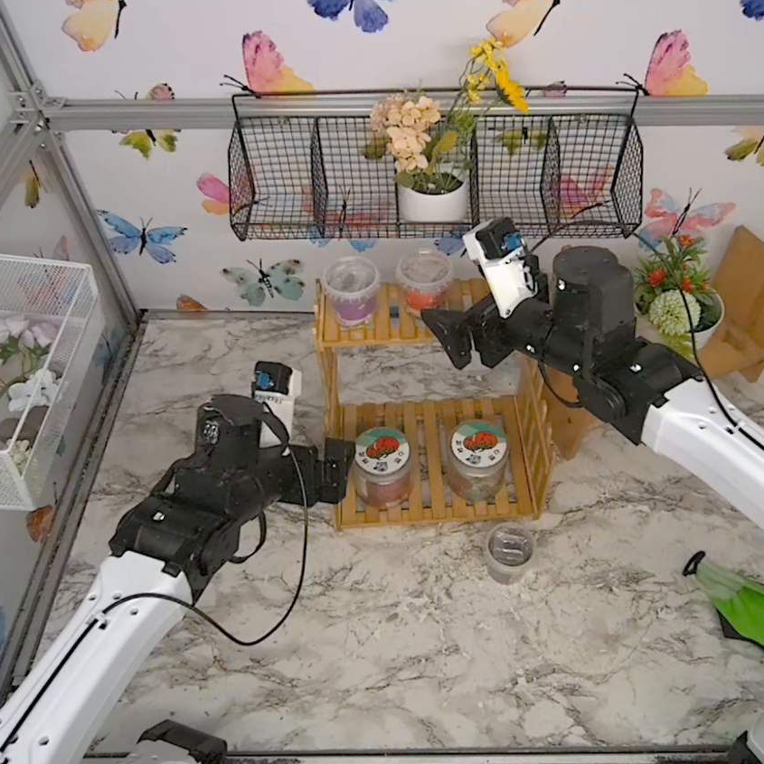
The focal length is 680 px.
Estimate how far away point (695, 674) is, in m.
0.85
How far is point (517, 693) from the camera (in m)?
0.83
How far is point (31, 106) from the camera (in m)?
0.93
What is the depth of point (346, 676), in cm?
84.1
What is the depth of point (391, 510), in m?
0.96
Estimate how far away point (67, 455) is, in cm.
108.4
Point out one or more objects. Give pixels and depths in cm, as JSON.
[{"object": "dark seed plastic jar", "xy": [510, 547], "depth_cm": 88.8}, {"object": "purple seed plastic jar", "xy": [352, 283], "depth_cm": 79.9}, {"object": "red seed plastic jar", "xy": [422, 278], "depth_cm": 80.2}, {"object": "bamboo two-tier shelf", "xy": [474, 458], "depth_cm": 91.9}, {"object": "white pot peach flowers", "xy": [430, 148], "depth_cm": 87.8}, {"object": "pink artificial flower stem", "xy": [13, 348], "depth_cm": 75.8}]
